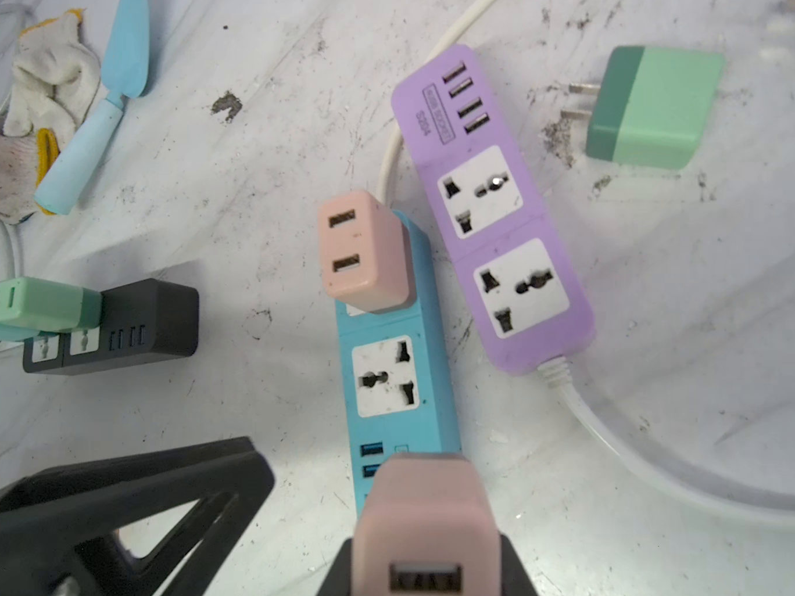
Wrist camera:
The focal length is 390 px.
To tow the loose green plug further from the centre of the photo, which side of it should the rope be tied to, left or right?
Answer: Right.
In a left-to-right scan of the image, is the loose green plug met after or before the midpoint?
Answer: After.
